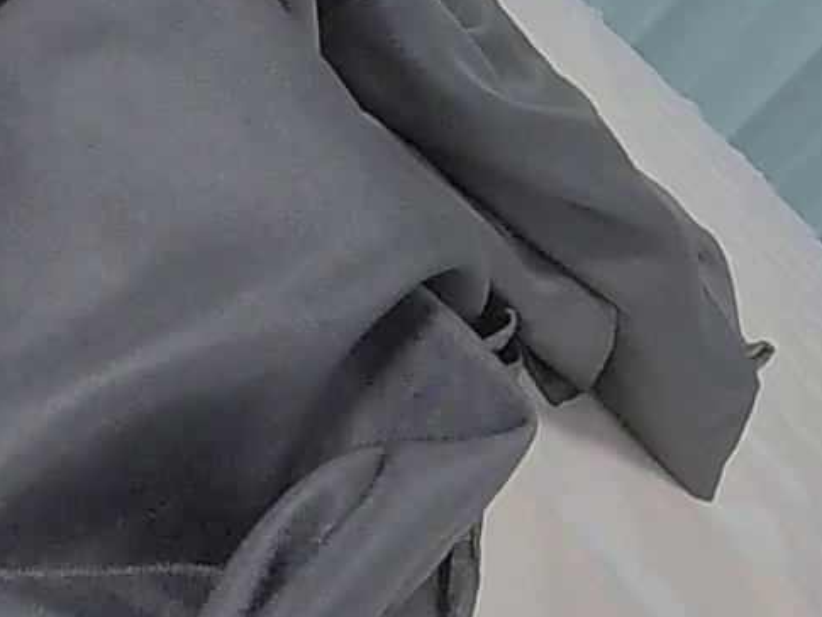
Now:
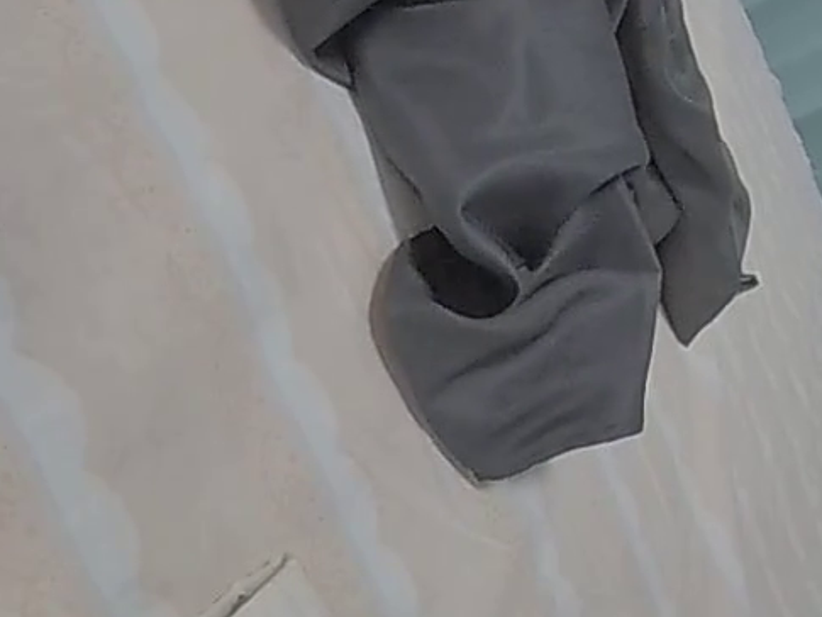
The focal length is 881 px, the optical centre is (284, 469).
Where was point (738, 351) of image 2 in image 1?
[785, 461]
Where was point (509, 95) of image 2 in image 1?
[43, 240]
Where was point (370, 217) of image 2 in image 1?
out of view
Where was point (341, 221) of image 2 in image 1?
out of view
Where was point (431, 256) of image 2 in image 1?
out of view
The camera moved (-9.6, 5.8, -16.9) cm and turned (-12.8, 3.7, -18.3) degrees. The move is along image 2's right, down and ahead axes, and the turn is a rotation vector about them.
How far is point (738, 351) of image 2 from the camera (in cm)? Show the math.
In image 1: (785, 461)
Lens distortion: too large to triangulate
Depth by eye ~ 53.8 cm
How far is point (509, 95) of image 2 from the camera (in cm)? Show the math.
In image 1: (43, 240)
Lens distortion: too large to triangulate
Depth by eye ~ 26.7 cm
